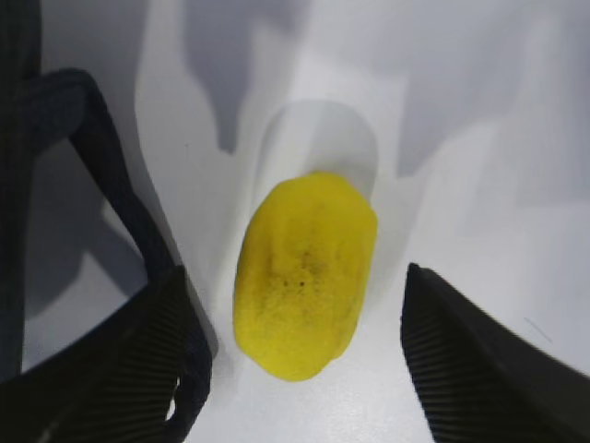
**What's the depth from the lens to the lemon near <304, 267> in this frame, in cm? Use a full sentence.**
The lemon near <304, 267> sits 13.0 centimetres from the camera.

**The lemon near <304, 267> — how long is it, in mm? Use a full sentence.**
Based on the photo, the length of the lemon near <304, 267> is estimated at 66 millimetres.

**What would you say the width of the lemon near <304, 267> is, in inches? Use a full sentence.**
From the image, the width of the lemon near <304, 267> is estimated at 1.6 inches.

